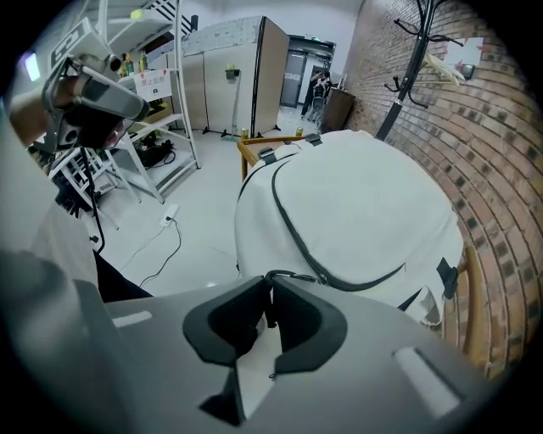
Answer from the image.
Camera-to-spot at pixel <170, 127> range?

about 208.8 cm

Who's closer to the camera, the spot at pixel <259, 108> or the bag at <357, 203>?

the bag at <357, 203>

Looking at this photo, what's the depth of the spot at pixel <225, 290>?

about 7.6 cm

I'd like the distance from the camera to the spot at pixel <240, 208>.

about 27.6 cm

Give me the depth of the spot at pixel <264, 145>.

about 39.5 cm

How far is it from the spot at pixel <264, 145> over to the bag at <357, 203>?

about 35.5 cm

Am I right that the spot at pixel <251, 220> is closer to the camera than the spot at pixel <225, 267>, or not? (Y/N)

Y

